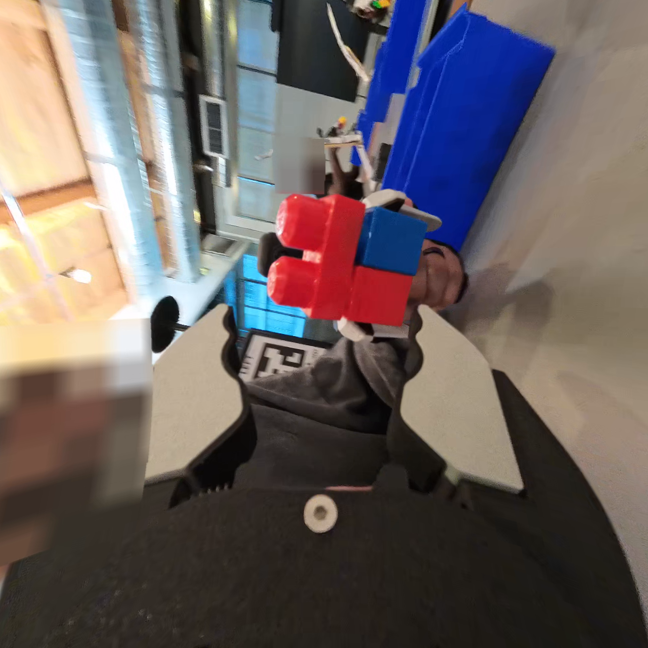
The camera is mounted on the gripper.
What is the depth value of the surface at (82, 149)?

2.710 m

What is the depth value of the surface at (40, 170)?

2.392 m

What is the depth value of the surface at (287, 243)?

0.143 m

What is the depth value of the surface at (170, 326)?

1.721 m

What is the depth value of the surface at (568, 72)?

0.245 m

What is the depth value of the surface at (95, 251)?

3.106 m

